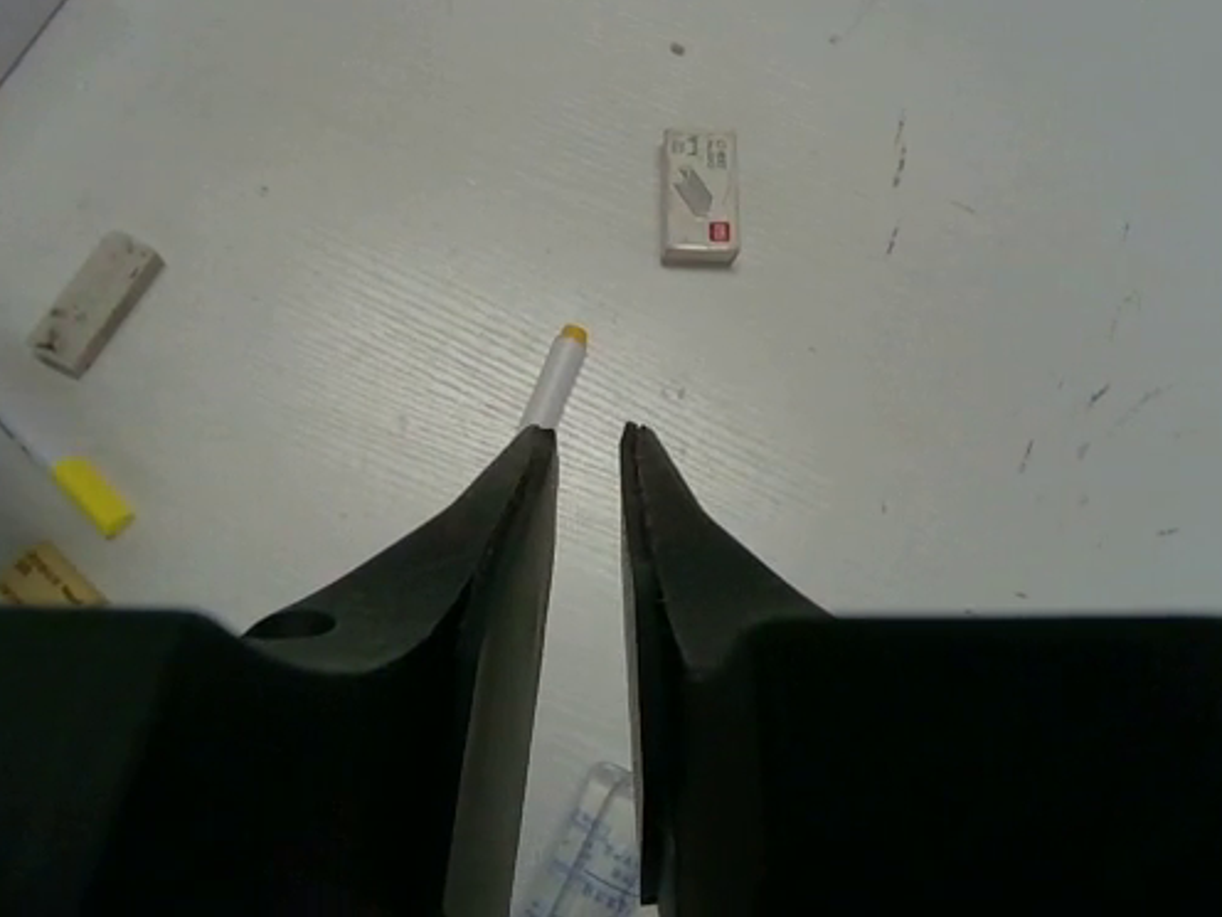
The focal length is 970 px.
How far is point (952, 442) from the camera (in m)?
0.390
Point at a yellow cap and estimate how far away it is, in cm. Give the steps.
Location: (77, 476)
Opposite edges: (61, 458), (123, 529)
Apparent size = sqrt((123 - 61)^2 + (529 - 458)^2) = 94 px
Physical size: about 3.5 cm
Depth = focal length * physical size / apparent size = 970 * 3.5 / 94 = 36.1 cm
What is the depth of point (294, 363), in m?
0.372
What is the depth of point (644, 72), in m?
0.426
